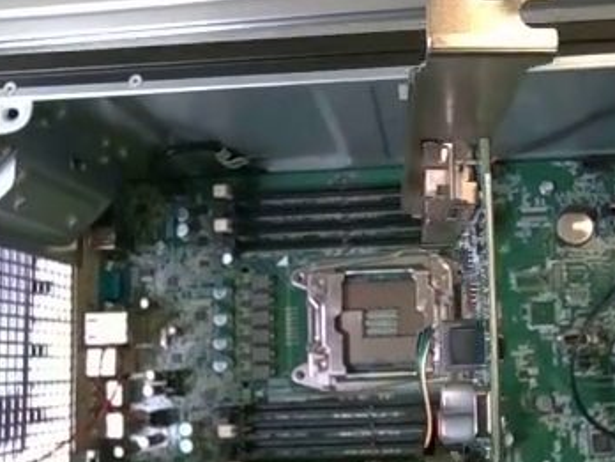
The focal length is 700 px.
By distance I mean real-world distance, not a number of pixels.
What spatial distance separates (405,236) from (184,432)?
167 mm

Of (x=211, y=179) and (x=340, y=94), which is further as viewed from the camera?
(x=211, y=179)

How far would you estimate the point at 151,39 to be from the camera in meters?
0.480

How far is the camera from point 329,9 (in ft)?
1.518

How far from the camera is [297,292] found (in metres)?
0.408

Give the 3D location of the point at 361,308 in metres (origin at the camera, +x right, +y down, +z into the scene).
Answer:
(0.031, 0.045, 0.397)

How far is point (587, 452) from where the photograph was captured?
0.359 m

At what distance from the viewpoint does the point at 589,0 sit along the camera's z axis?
1.421ft

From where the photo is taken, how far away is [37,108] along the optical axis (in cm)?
29.4

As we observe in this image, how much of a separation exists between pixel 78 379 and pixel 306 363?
0.123 m

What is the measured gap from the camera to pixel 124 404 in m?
0.405

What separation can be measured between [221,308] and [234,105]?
14.9 cm

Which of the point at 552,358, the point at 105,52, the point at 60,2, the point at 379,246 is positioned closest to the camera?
the point at 105,52

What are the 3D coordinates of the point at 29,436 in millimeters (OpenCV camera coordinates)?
(-131, 98, 343)

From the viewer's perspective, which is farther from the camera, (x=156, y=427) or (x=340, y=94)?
(x=156, y=427)

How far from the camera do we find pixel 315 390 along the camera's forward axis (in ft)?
1.293

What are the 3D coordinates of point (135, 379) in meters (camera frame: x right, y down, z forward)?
(-0.098, 0.086, 0.411)

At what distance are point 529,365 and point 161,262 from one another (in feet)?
0.732

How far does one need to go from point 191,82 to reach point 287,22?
206mm

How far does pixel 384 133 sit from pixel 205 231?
13.0cm

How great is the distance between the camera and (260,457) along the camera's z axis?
1.285 ft

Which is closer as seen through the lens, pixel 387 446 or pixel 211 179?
pixel 387 446

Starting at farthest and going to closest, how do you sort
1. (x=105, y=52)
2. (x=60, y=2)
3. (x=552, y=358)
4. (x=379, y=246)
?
(x=60, y=2), (x=379, y=246), (x=552, y=358), (x=105, y=52)
